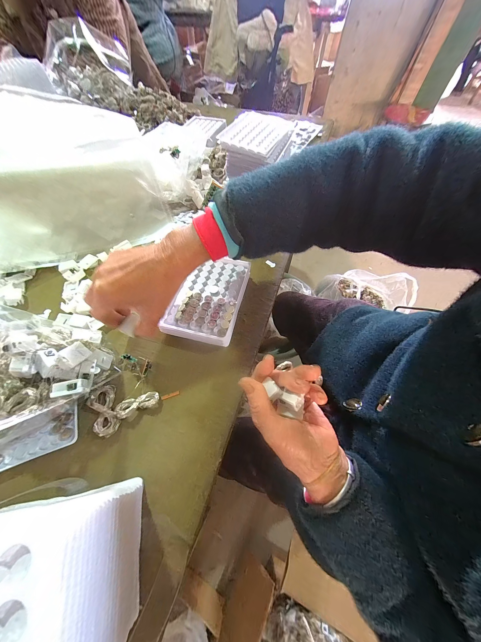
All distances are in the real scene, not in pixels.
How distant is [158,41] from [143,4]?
0.522 feet

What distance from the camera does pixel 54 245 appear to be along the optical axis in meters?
0.362

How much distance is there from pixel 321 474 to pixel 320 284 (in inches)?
34.87

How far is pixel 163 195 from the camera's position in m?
0.400

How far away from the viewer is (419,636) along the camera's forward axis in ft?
0.549

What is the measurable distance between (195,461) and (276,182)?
0.286 m

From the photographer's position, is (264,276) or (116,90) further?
(116,90)

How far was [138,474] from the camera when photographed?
0.705 feet

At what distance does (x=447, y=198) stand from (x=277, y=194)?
130mm

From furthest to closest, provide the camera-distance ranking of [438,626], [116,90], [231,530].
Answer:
[231,530] → [116,90] → [438,626]

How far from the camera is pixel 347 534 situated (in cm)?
18.5

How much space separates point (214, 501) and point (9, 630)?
2.888 ft

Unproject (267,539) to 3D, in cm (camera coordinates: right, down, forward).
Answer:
(9.1, 74.5, 71.8)

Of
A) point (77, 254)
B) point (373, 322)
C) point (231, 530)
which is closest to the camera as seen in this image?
point (77, 254)

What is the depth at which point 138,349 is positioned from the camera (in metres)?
0.279

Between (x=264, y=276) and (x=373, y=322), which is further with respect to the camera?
(x=373, y=322)

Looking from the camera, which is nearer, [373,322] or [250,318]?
[250,318]

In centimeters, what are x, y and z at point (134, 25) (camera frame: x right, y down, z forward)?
(-44.1, -123.1, 87.5)

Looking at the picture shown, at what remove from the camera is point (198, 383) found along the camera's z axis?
255 mm

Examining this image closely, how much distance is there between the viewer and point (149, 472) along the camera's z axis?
21.6cm

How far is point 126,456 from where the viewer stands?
223mm

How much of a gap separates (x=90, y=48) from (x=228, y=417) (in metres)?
1.033

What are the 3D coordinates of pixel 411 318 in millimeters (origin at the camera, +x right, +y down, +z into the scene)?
(316, -5, 387)
